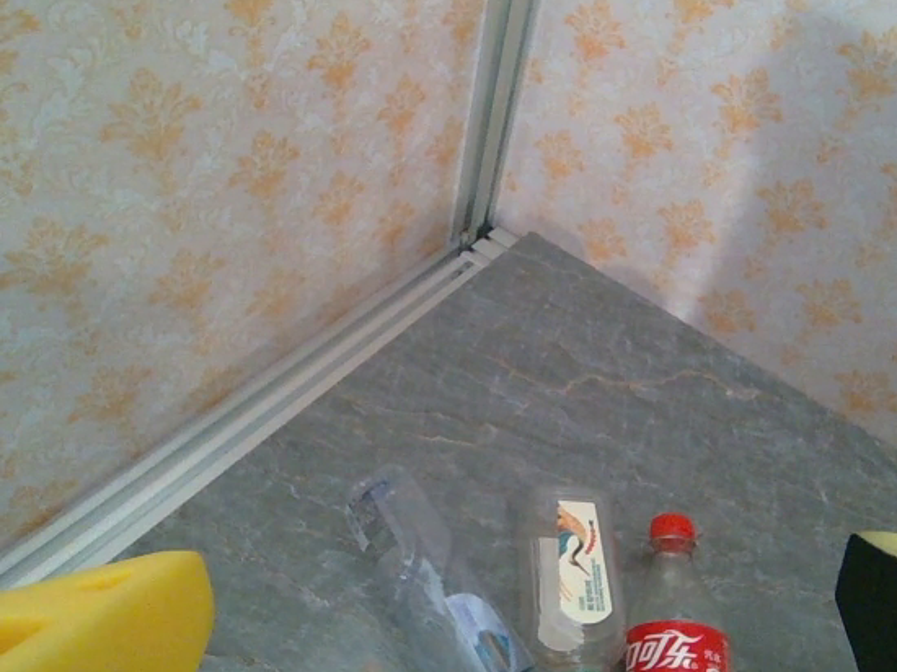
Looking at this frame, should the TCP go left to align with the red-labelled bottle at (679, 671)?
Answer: nope
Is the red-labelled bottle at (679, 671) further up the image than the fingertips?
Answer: nope
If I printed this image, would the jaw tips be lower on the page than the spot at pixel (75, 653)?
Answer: nope
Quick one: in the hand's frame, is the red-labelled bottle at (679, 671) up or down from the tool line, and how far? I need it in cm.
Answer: 25.8 down
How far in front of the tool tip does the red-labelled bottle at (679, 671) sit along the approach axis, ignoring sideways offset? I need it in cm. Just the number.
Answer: 17.3
